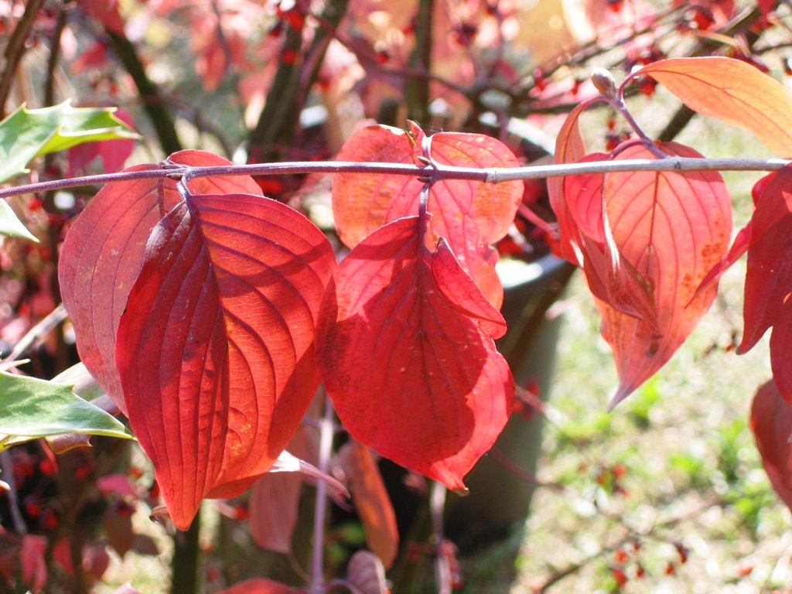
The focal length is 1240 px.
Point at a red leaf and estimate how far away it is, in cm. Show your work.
Pixel: (220, 343)
Endpoints: (185, 527), (251, 196)
Size in the image = sqrt((251 - 185)**2 + (527 - 196)**2) = 338 px
Physical size ~ 8.7 cm
Distance from the camera = focal length * physical size / size in the image = 1240 * 8.7 / 338 = 31.9 cm
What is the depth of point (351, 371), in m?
0.324
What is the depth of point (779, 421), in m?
0.363
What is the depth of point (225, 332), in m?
0.321
